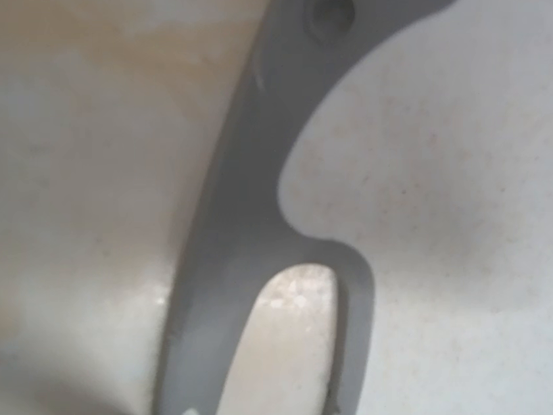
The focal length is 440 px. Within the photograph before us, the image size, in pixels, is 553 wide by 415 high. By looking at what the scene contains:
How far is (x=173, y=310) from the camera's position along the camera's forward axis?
8.4cm

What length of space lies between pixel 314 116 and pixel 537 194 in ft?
0.186

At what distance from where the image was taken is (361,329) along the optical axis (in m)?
0.098

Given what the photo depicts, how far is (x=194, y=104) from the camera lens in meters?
0.068

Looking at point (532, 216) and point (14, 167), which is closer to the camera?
point (14, 167)

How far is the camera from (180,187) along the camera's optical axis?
0.242 feet

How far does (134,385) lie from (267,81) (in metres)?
0.060

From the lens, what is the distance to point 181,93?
0.067 metres

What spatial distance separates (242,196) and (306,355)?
40 millimetres

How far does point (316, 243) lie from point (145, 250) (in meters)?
0.030

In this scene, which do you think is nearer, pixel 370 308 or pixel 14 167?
pixel 14 167

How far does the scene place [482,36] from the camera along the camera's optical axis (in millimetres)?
74

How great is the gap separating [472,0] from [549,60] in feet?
0.073

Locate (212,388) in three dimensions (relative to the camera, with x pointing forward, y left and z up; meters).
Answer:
(0.095, 0.012, -0.035)

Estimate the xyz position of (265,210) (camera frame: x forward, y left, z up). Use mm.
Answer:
(79, 1, 0)

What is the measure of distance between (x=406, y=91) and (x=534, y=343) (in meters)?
0.086

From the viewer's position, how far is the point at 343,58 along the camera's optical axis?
70 millimetres

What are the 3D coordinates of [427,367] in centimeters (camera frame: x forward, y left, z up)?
(11.0, -3.9, -3.8)

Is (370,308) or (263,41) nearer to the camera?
(263,41)

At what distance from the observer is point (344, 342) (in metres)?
0.098

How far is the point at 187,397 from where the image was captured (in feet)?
0.309
